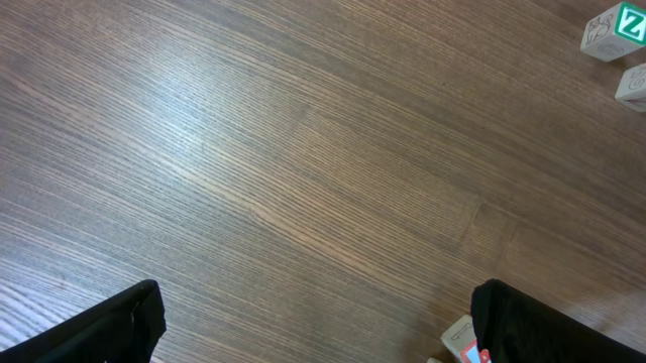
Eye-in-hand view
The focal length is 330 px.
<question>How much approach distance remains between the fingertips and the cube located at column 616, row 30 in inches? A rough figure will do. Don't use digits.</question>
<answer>nine inches</answer>
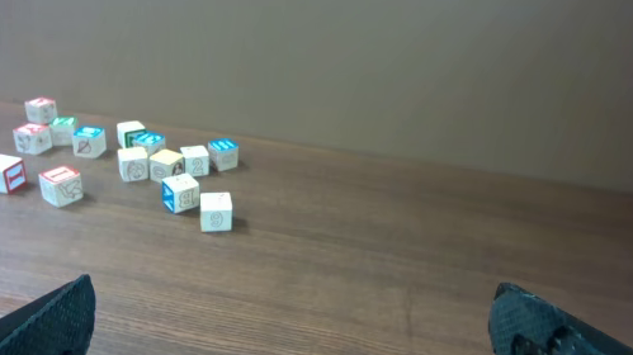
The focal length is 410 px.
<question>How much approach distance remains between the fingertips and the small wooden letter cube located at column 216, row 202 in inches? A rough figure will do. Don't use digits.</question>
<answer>eleven inches</answer>
